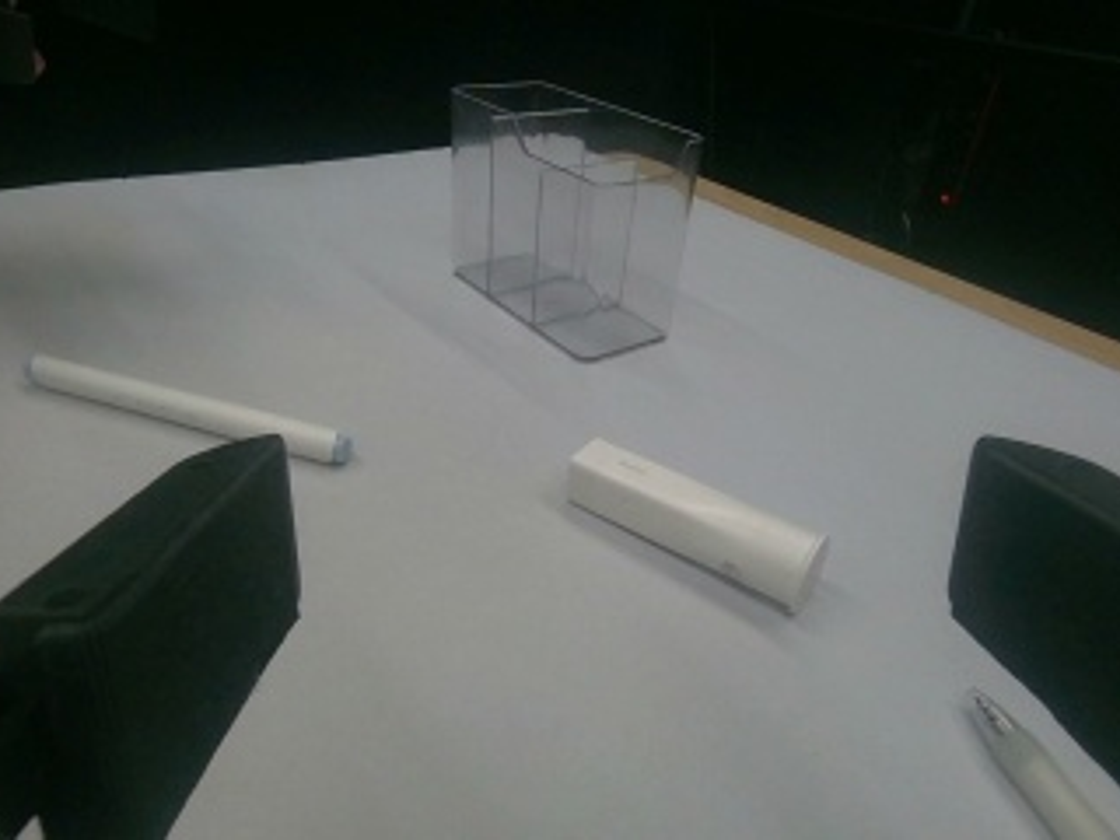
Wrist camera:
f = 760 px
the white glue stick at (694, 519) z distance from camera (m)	0.245
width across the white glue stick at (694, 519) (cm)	2.4
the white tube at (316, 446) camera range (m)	0.279
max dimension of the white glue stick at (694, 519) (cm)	8.8
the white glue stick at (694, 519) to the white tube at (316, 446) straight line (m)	0.138
